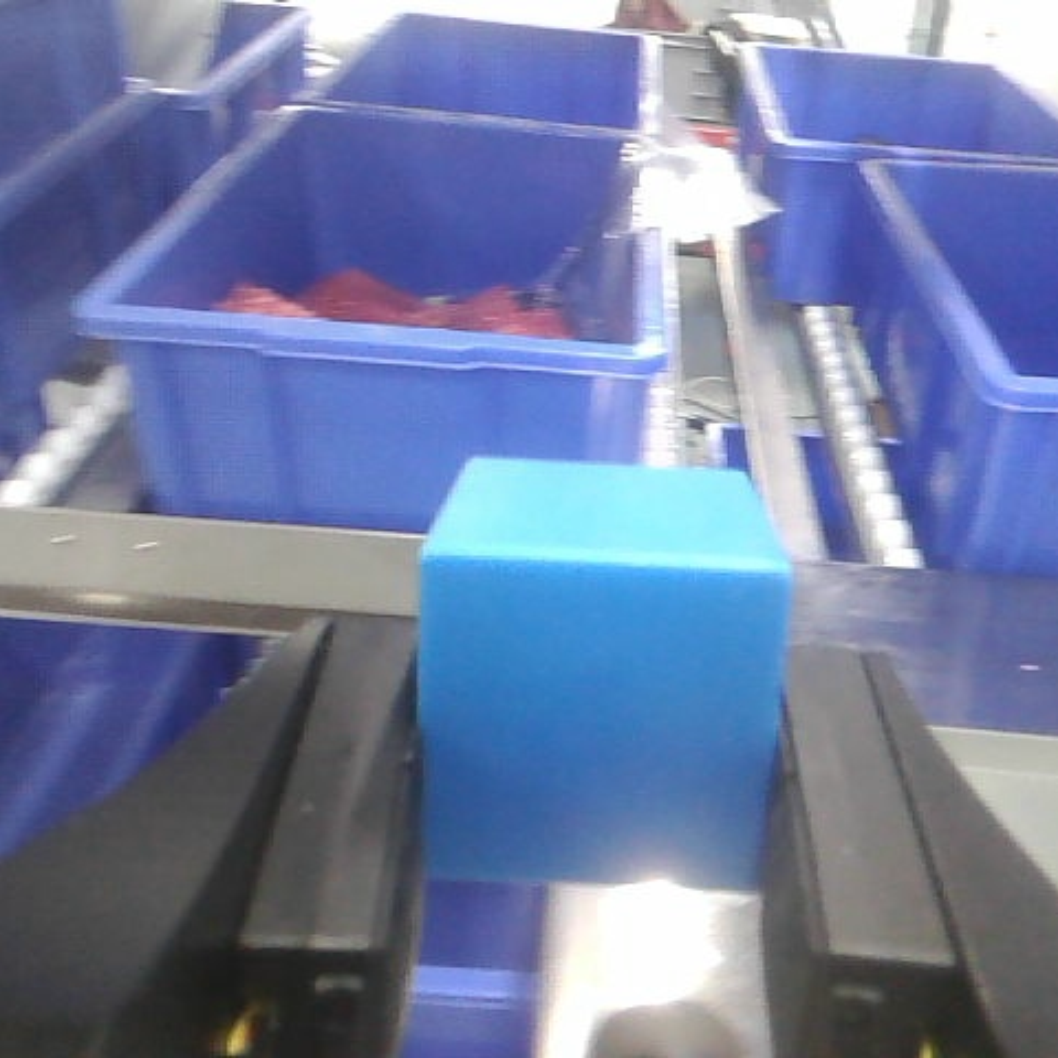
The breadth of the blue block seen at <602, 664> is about three centimetres.
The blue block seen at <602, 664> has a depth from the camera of ten centimetres.
